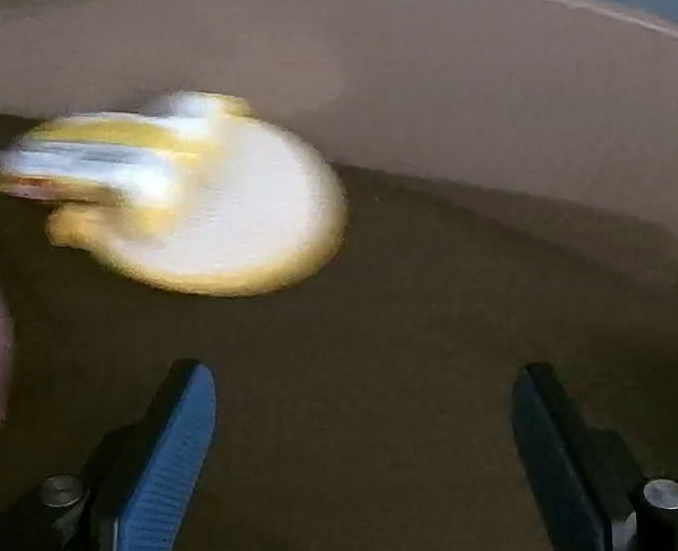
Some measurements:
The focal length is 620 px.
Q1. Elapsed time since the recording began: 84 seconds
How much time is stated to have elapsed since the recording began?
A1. The stated elapsed time is 84 seconds.

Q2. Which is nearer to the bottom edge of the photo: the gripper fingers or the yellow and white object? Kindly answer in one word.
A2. Fingers

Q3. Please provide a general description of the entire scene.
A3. Two dark gripper fingers, one showing a blue ribbed inner face, extend from the bottom of the view over a dark brown surface. A blurred yellow and white object with a rounded pale section appears at the upper left. A plain greyish-brown wall or panel rises behind it.

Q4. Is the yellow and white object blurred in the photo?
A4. Yes, the yellow and white object is visibly blurred.

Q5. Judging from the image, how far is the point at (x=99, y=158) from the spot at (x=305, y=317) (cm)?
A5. About 10.2 cm apart.

